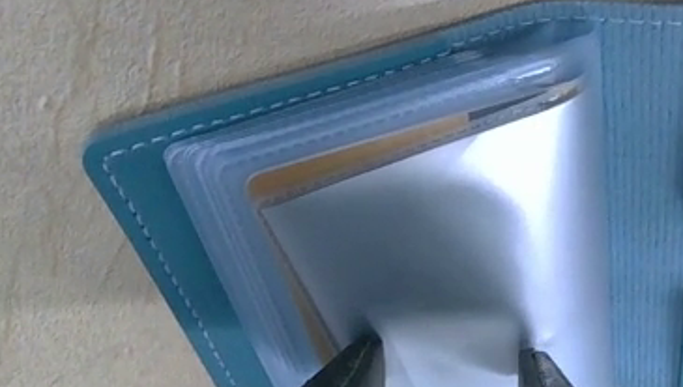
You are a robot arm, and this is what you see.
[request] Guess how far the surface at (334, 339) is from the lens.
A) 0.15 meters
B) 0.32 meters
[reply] A
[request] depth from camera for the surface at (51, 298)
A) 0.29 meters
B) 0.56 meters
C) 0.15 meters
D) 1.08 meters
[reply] C
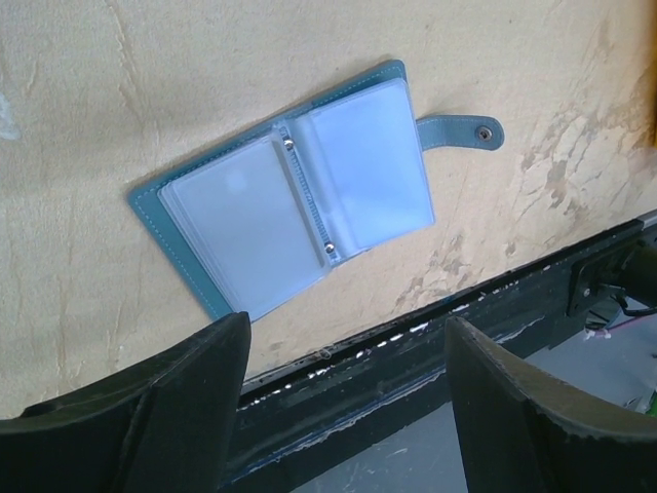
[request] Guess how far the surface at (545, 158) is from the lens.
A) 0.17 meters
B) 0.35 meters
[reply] B
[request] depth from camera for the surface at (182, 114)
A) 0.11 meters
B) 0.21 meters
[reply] B
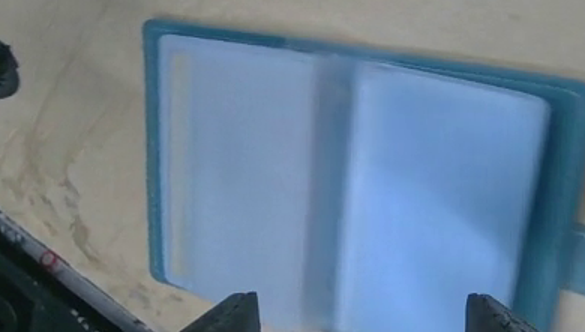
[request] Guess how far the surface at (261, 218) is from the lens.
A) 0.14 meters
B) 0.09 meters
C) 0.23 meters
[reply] C
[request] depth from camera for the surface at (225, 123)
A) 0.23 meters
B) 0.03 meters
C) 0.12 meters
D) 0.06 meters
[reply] A
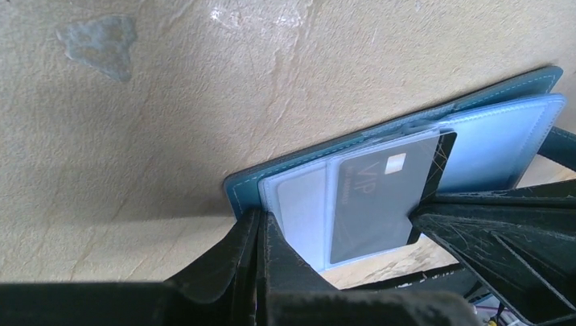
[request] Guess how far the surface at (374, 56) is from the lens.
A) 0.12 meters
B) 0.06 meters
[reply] A
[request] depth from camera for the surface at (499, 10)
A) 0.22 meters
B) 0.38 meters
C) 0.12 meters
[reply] C
